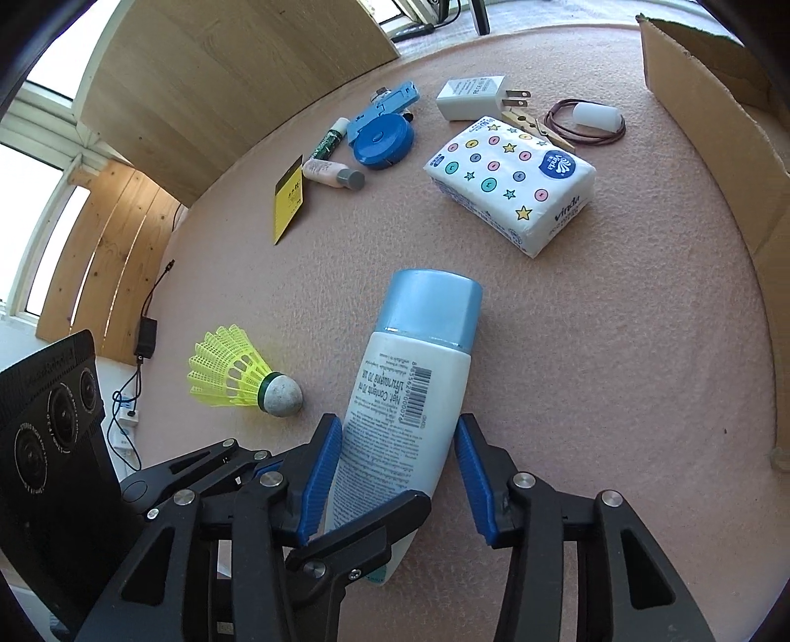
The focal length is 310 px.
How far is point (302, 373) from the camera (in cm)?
19.3
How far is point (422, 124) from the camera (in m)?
0.195
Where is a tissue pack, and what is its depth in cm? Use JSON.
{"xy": [525, 185], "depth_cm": 11.1}
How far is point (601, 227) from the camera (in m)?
0.116
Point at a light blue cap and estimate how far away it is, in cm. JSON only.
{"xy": [432, 306], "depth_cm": 11.2}
